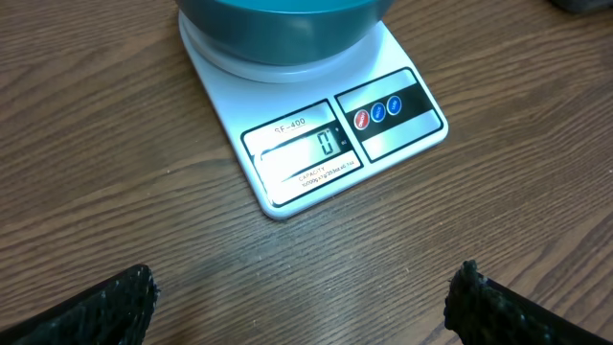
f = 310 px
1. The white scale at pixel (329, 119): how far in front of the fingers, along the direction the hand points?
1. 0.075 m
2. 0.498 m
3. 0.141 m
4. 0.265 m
3.
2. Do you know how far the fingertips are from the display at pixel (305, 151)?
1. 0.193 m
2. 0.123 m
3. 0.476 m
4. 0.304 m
2.
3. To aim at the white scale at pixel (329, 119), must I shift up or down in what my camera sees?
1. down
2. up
2.
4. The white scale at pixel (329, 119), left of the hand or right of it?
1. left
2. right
2.
